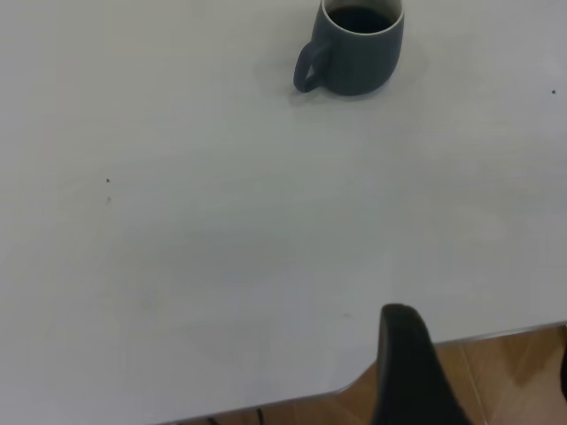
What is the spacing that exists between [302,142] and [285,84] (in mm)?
74

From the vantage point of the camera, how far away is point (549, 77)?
0.591 m

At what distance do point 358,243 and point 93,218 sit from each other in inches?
9.75

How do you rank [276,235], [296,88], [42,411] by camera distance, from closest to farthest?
[42,411] < [276,235] < [296,88]

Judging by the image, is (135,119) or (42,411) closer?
(42,411)

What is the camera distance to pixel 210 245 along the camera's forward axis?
500mm

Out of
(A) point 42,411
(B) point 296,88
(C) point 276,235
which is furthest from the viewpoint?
(B) point 296,88

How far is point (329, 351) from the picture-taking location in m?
0.466

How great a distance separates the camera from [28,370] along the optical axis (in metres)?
0.451

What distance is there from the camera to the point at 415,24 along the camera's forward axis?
0.615 metres

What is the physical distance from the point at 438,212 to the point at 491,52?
210 mm

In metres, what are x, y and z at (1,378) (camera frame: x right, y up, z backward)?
(-0.236, -0.131, -0.448)

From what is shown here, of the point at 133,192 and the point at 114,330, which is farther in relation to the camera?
the point at 133,192

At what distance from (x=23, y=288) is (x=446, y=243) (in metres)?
0.382

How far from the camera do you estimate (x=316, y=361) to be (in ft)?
1.518

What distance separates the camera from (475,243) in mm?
511

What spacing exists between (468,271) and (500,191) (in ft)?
0.304

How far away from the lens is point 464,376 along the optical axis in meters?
1.371

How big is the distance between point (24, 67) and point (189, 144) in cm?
19.8

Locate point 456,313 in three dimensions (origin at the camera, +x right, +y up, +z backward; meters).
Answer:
(0.148, -0.084, -0.484)

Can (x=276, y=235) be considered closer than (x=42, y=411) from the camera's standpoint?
No

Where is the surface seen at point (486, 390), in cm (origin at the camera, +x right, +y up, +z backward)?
(48.9, -42.7, -135.9)

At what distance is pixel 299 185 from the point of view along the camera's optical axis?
529 millimetres
